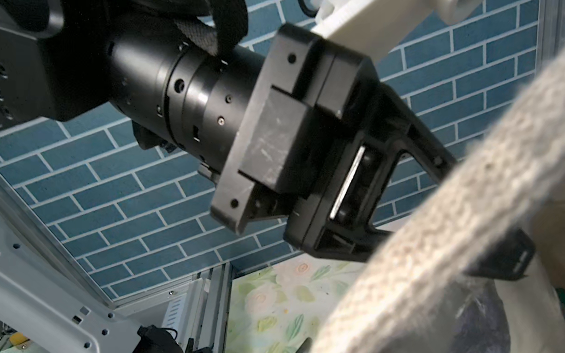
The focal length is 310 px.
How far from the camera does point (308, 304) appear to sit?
52.2 centimetres

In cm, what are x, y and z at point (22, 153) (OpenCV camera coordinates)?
(-44.0, -3.2, 59.9)

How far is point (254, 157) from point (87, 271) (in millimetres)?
752

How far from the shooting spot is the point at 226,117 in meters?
0.131

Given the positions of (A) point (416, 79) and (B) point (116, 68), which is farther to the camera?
(A) point (416, 79)

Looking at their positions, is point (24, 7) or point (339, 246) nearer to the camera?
point (339, 246)

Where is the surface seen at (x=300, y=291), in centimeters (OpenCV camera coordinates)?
(3.5, 19.9, 55.5)

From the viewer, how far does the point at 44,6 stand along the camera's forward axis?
6.40 inches

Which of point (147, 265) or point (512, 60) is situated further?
point (147, 265)

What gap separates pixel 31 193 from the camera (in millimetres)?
628

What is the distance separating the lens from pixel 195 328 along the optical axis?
0.570m

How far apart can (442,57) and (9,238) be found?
669 millimetres

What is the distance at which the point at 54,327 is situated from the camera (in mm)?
337

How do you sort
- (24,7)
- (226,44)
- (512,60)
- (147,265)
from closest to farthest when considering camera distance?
(226,44), (24,7), (512,60), (147,265)

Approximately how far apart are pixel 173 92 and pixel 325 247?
0.297 ft

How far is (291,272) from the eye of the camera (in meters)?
0.607

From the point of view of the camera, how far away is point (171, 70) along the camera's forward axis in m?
0.144

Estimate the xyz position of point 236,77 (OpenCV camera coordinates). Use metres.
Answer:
(-0.017, -0.036, 0.132)

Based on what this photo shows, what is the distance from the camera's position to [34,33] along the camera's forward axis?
149 mm

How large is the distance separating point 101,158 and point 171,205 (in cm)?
14.0

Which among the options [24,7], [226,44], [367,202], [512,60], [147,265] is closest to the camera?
[367,202]

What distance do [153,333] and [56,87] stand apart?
0.331m

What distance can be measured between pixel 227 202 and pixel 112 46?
10.5cm
